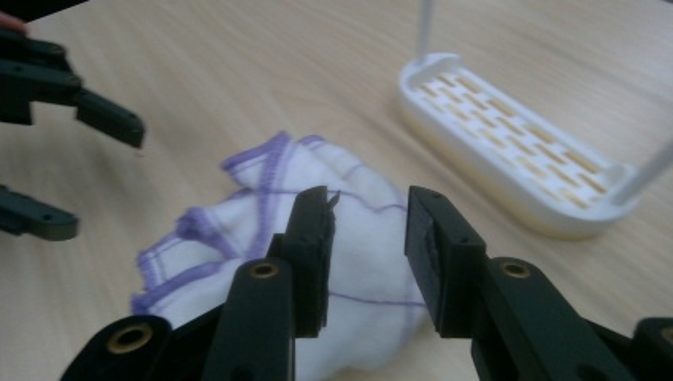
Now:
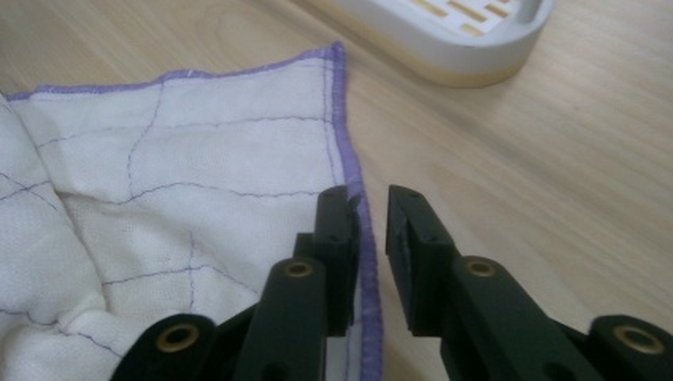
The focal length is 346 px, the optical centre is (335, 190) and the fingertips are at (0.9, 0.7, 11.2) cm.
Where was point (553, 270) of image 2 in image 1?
out of view
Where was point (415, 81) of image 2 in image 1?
[516, 225]
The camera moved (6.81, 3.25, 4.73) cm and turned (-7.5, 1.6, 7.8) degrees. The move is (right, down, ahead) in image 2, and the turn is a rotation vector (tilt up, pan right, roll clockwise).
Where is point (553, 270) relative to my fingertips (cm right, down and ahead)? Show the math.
In image 1: out of view, so can't triangulate
Depth by eye ≈ 12.4 cm
Right of the camera = (x - centre x) × depth / focal length = (553 - 335) × 12.4 / 346 = 7.8 cm
Down from the camera = (y - centre y) × depth / focal length = (270 - 190) × 12.4 / 346 = 2.9 cm
From the fingertips = (right, down, depth) - fingertips = (7.8, 2.9, 12.4) - (0.9, 0.7, 11.2) = (6.9, 2.2, 1.2) cm
Would the fingertips close on that exact spot? no
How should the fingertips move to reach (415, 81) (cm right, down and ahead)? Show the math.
In image 1: (516, 225)
Lens distortion: small
Corrected for the turn = (516, 225) rotated by (7.5, -1.6, -7.8) degrees = (504, 156)
Disparity in x = 504 - 415 = 89 px
Pixels from centre = 504 - 335 = 169 px
Depth = (focal length × move right - pixels from centre × move ahead) / disparity = (346 × 6.81 - 169 × 4.73) / 89 = (2356.26 - 799.37) / 89 = 1556.89 / 89 = 17.5 cm
Right of the camera = (x - centre x) × depth / focal length = (415 - 335) × 17.5 / 346 = 4.0 cm
Down from the camera = (y - centre y) × depth / focal length = (81 - 190) × 17.5 / 346 = -5.5 cm
From the fingertips = (right, down, depth) - fingertips = (4.0, -5.5, 17.5) - (0.9, 0.7, 11.2) = (3.1, -6.2, 6.3) cm
Would the fingertips close on that exact spot? no
